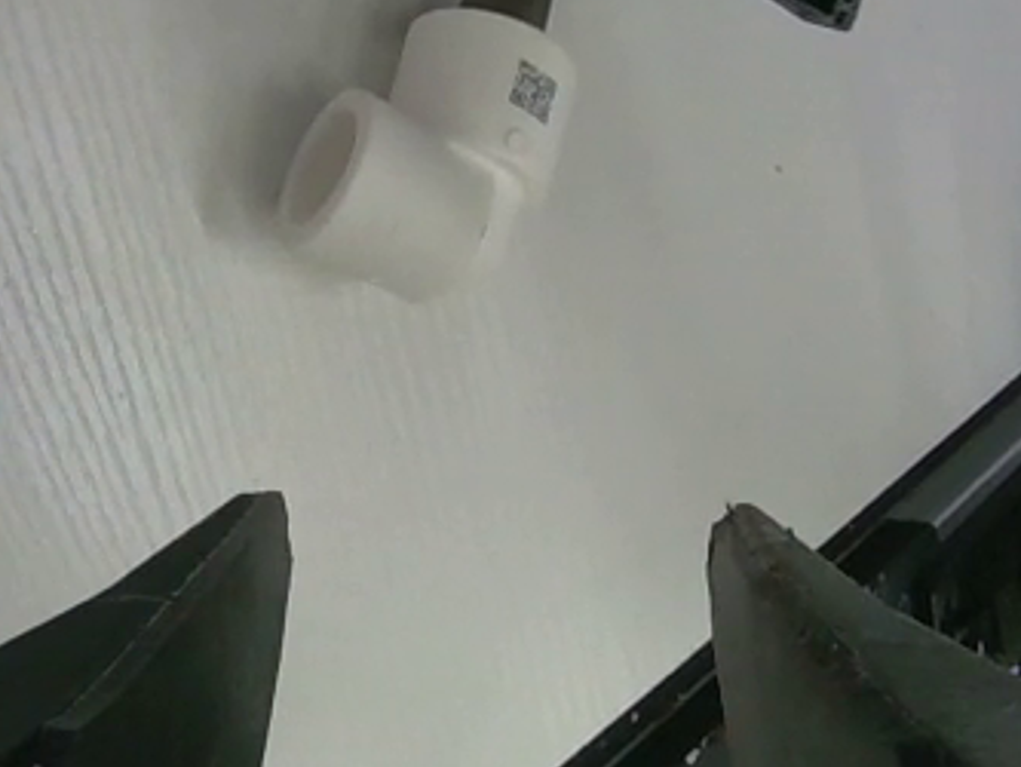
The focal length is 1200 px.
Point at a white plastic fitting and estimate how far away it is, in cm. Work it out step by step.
Location: (412, 182)
Edge pixels: (345, 276), (523, 26)
Apparent size = √((523 - 345)² + (276 - 26)²) = 307 px
Real size ≈ 6.1 cm
Depth = focal length × real size / apparent size = 1200 × 6.1 / 307 = 23.8 cm
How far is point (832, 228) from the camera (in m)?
0.384
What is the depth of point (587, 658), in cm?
32.4
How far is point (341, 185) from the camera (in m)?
0.221
